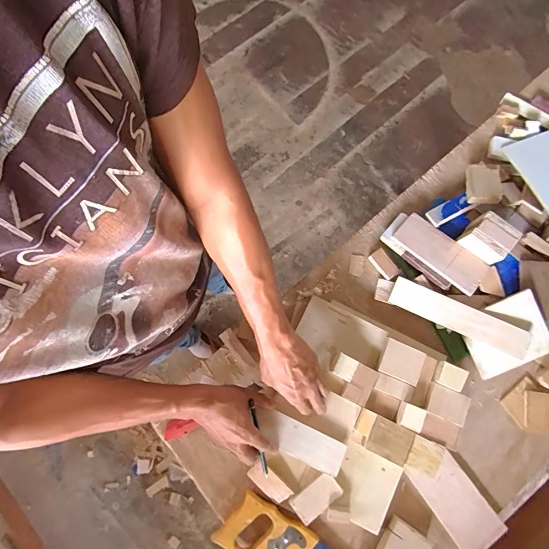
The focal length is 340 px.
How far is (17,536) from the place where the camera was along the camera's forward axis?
106.8cm

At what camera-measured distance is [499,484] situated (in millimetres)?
594

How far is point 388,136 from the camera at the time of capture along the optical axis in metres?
1.550

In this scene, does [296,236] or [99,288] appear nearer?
[99,288]

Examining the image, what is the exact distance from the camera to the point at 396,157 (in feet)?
5.025

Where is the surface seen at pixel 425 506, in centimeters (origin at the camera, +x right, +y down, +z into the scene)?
(25.7, 39.4, 58.3)

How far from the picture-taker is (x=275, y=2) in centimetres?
159.0

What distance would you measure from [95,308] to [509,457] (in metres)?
0.707

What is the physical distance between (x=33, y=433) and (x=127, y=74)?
1.161ft

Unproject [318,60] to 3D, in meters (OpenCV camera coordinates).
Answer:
(0.202, -0.979, 1.573)

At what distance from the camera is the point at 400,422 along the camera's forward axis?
1.834 ft

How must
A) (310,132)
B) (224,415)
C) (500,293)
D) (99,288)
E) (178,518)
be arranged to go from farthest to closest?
(310,132), (178,518), (500,293), (224,415), (99,288)

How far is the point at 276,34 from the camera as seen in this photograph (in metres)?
1.582

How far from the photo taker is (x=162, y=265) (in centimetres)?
37.8

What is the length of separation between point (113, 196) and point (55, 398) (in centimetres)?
26.3

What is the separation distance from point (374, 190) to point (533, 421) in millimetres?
1090

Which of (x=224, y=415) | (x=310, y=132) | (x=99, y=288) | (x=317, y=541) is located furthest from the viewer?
(x=310, y=132)

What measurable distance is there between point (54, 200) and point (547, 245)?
2.547ft

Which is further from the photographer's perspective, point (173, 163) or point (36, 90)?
point (173, 163)

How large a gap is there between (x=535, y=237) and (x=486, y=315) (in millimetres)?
184

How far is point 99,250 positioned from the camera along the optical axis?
0.261 meters

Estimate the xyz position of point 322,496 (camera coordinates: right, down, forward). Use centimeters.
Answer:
(7.9, 36.6, 56.6)
